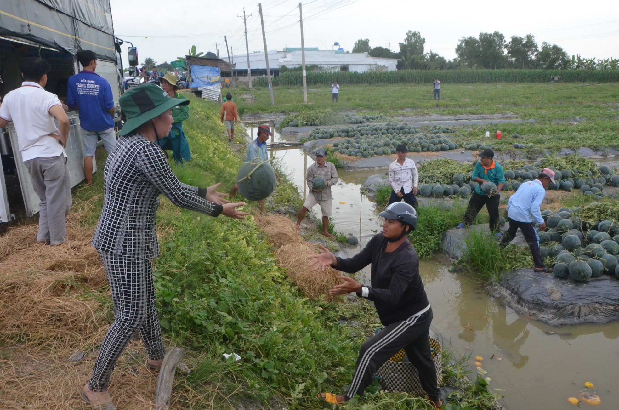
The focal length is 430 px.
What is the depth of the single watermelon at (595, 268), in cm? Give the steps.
Endpoints: (595, 259), (595, 277)
Real size: about 26.3 cm
Size in the image = 277 - 259 = 18 px
Depth = focal length * real size / size in the image = 430 * 26.3 / 18 = 628.3 cm
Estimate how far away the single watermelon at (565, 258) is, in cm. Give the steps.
Endpoints: (555, 258), (575, 258)
Real size: about 29.8 cm
Size in the image = 575 - 555 = 20 px
Depth = focal length * real size / size in the image = 430 * 29.8 / 20 = 640.7 cm
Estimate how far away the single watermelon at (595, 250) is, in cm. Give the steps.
Endpoints: (585, 250), (605, 250)
Real size: about 30.8 cm
Size in the image = 605 - 585 = 20 px
Depth = focal length * real size / size in the image = 430 * 30.8 / 20 = 662.2 cm
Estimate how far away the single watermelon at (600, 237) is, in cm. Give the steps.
Endpoints: (592, 240), (609, 234)
Real size: about 29.2 cm
Size in the image = sqrt((609 - 592)^2 + (240 - 234)^2) = 18 px
Depth = focal length * real size / size in the image = 430 * 29.2 / 18 = 697.6 cm
